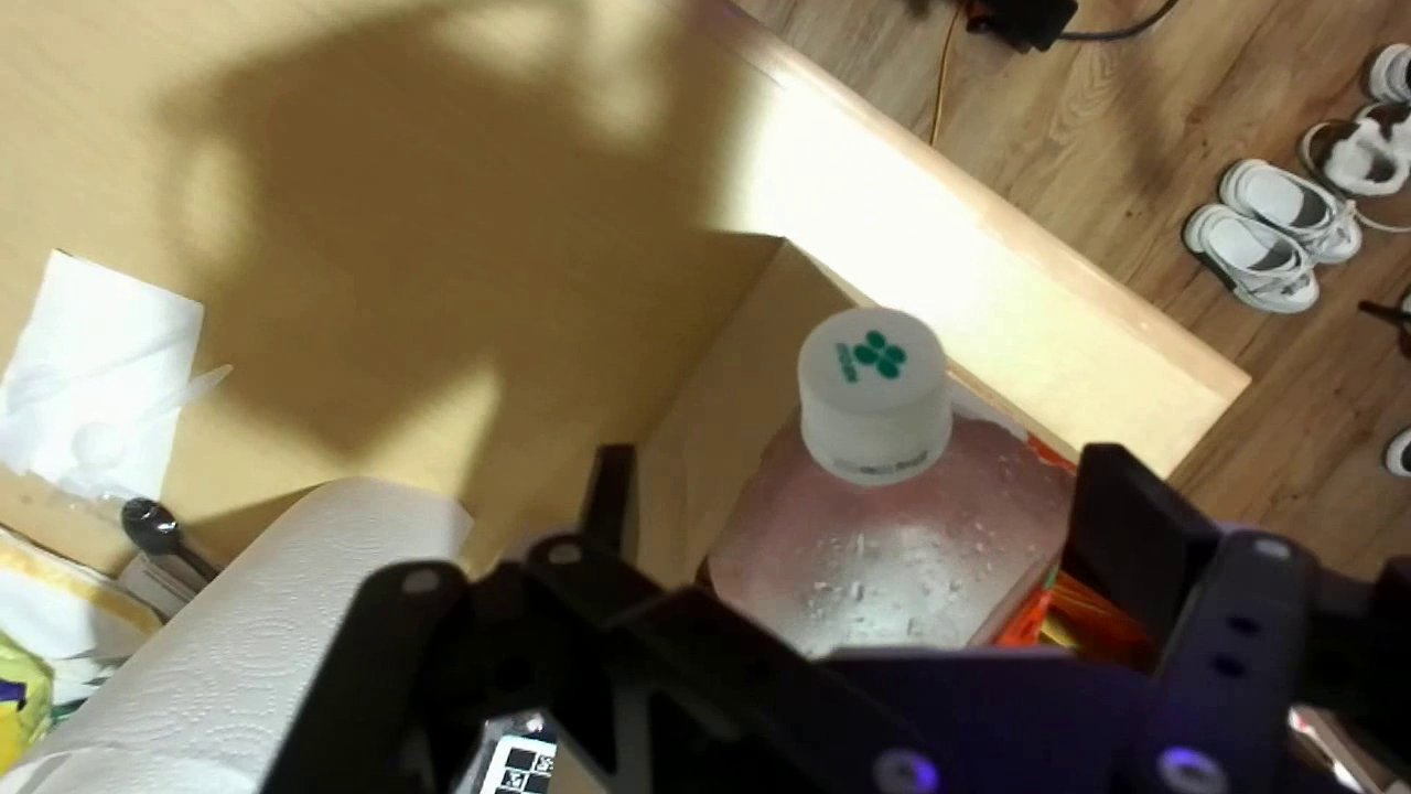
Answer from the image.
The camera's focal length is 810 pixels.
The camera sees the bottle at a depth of 6.8 inches.
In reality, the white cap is 1.2 inches wide.
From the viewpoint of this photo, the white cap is 6.4 inches away.
